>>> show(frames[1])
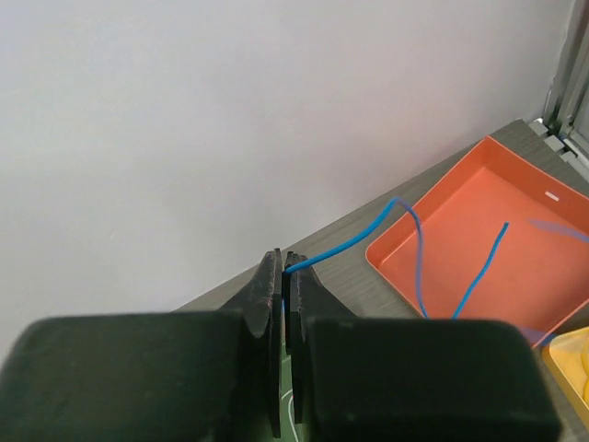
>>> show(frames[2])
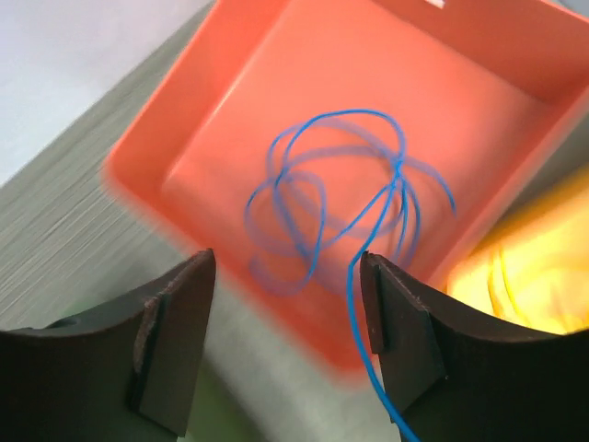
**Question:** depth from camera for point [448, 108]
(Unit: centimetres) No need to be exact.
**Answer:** ~23 cm

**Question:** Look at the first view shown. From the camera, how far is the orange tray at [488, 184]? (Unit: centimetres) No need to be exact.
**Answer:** ~45 cm

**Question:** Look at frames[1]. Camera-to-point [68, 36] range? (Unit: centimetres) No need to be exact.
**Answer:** ~22 cm

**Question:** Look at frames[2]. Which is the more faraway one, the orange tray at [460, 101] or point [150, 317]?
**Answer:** the orange tray at [460, 101]

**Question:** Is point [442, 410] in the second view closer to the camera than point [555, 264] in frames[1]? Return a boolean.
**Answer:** true

